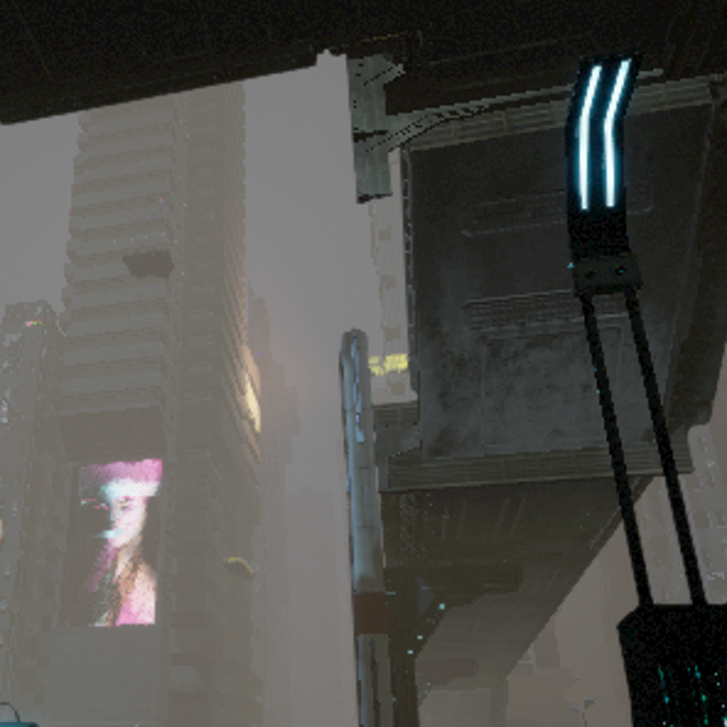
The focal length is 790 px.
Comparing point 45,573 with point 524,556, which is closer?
point 524,556

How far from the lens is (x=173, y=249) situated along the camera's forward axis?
75502 millimetres

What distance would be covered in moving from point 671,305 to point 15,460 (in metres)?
64.7

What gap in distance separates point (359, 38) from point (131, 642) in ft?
181

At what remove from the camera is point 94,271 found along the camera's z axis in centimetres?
7187

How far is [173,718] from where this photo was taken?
56596 millimetres

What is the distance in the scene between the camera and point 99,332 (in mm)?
68338

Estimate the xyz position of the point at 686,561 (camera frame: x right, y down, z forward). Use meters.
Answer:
(2.10, 1.36, 5.68)

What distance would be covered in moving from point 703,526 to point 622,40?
191 feet

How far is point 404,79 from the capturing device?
42.8ft

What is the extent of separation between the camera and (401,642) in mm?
20347

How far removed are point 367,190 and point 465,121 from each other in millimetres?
1974

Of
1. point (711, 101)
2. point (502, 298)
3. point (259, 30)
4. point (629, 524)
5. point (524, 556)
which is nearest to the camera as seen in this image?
point (629, 524)

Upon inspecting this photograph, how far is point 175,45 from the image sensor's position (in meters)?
10.8

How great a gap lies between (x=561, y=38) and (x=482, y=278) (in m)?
3.88

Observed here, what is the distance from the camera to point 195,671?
2301 inches

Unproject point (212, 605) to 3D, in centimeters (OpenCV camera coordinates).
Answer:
(-1262, 2049, 6353)

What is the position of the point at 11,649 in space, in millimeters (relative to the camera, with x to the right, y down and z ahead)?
(-28897, 23526, 58323)

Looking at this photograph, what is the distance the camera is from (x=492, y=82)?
1332 centimetres

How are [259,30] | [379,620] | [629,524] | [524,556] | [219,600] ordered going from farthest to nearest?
[219,600]
[524,556]
[379,620]
[259,30]
[629,524]

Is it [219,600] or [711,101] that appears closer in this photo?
[711,101]

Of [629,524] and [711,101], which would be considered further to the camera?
[711,101]

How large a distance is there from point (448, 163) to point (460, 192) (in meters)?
0.51
